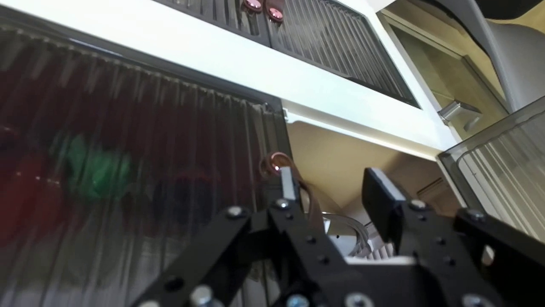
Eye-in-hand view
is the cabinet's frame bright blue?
no, it's white
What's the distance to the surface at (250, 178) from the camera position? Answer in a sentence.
The distance between the camera and the surface at (250, 178) comes out to 0.183 meters.
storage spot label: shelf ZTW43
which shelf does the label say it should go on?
shelf ZTW43
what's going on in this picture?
a black gripper is reaching up to a white cabinet with dark, ribbed see-through doors, and part of the cabinet is open.
